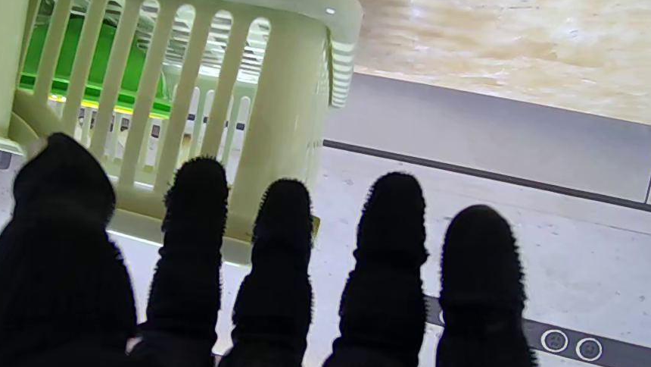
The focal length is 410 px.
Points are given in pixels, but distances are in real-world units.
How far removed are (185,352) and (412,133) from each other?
50.1 centimetres

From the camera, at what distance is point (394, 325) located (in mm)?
99

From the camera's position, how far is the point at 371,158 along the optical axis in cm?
56.2

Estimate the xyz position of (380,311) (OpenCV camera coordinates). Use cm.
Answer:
(1.3, 3.1, 10.0)

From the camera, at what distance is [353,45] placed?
0.25 m

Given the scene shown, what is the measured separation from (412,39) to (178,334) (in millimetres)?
358

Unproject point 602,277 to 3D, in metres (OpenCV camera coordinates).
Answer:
(0.341, 0.119, 0.556)

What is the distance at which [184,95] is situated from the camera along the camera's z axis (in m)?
0.21

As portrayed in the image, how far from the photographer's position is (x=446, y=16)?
33.8 centimetres

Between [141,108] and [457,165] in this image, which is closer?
[141,108]

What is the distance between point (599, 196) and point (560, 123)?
103mm

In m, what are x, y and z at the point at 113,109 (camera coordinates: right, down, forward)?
(-0.114, -0.040, 0.211)

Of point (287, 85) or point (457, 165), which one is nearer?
point (287, 85)

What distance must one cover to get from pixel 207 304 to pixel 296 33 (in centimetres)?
16.0

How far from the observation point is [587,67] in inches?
14.98

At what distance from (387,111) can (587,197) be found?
0.27m

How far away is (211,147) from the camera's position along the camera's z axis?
8.18 inches

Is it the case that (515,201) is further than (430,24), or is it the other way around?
(515,201)

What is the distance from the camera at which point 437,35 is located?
37.6cm

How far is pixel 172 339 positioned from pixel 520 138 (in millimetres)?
549

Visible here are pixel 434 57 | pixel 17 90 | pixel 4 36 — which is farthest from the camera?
pixel 434 57

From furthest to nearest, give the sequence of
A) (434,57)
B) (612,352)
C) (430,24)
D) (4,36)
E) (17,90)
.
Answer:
(612,352) > (434,57) > (430,24) > (17,90) > (4,36)

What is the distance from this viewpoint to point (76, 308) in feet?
0.20
